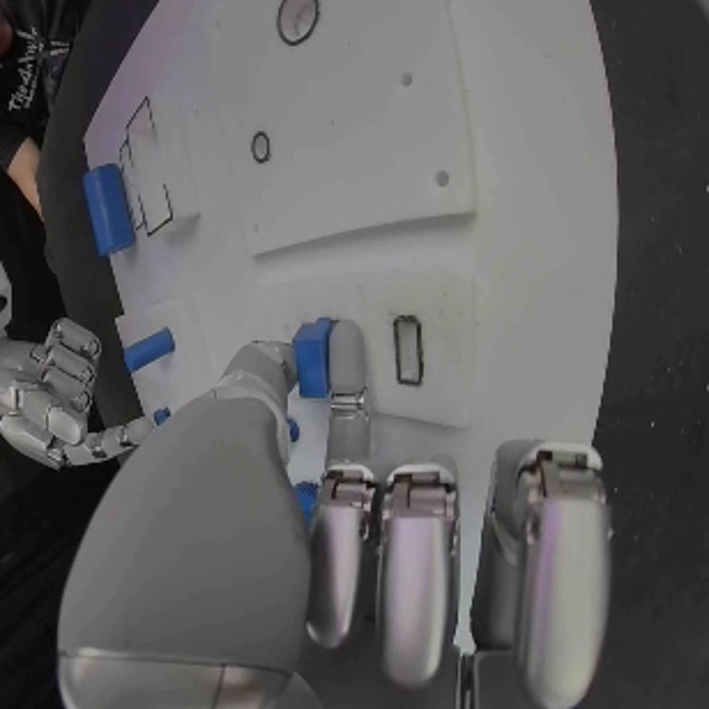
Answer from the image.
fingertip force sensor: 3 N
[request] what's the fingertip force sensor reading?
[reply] 3 N
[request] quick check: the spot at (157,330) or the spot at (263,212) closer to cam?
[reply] spot at (263,212)
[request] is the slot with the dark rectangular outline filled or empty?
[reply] it's empty, with nothing sitting in it.
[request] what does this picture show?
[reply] a robot hand holding a small blue block above a white table with pale boards and other blue parts on it.
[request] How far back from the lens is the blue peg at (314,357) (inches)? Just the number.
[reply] 5.1
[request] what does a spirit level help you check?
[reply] it helps you check whether a surface is level or plumb.
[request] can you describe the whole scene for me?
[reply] a grey robot hand is reaching over a white table and pinching a blue block between its thumb and a finger. pale boards with black-outlined shapes and a few other blue pieces are spread around it. a second robot hand is at the left edge, and the area around the table is dark.
